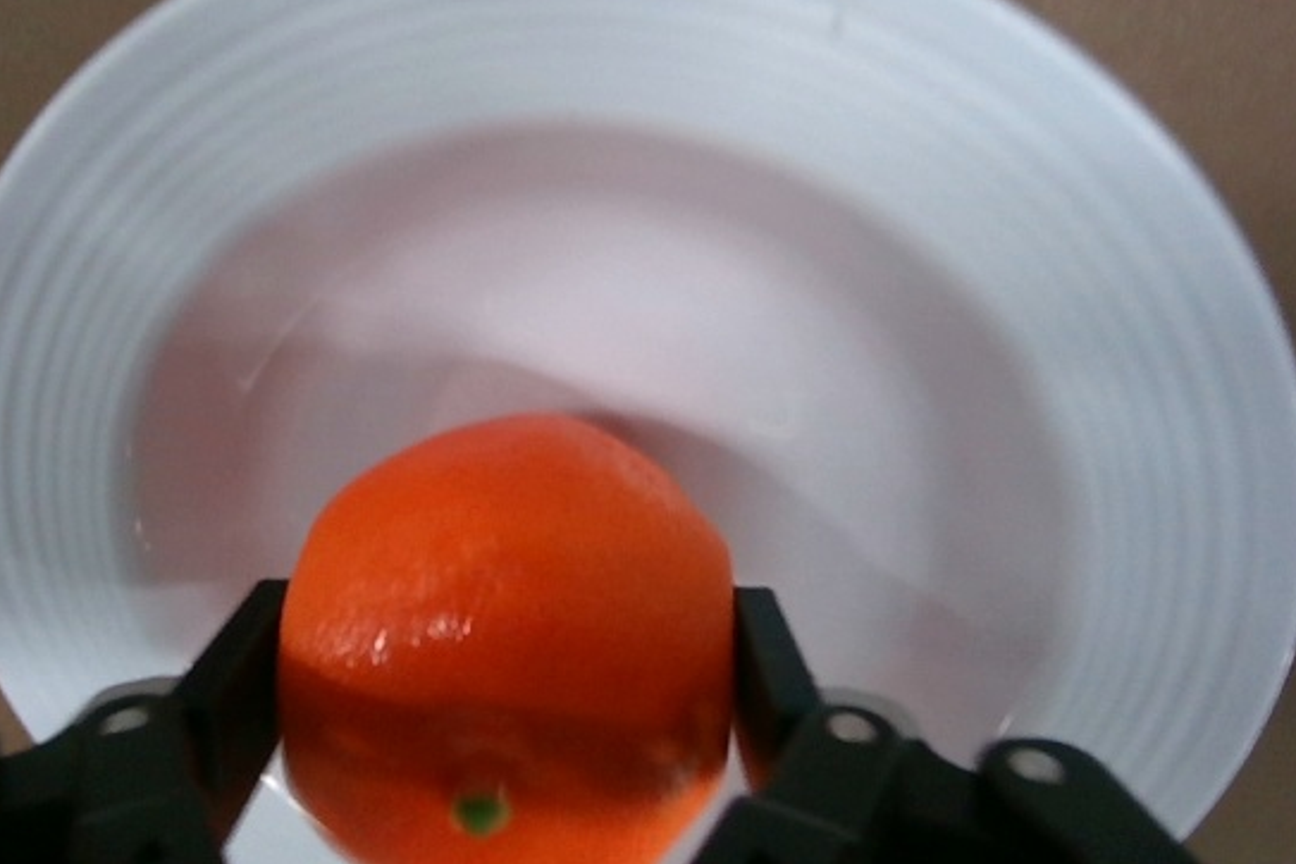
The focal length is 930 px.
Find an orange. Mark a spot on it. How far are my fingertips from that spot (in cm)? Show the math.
Where the fingertips would meet: pixel (515, 653), depth ~ 16.4 cm
Orange: pixel (507, 616), depth ~ 12.0 cm
Forward = object depth - fingertip depth = 12.0 - 16.4 = -4.4 cm
Right of the fingertips ~ 0.2 cm
Down from the fingertips ~ -2.2 cm
Distance = sqrt(forward**2 + right**2 + down**2) = sqrt((-4.4)**2 + 0.2**2 + (-2.2)**2) = 4.9 cm
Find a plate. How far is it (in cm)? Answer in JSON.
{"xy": [638, 199], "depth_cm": 14.4}
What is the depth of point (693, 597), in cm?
13.1
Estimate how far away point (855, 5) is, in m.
0.118
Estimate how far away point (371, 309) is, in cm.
15.6
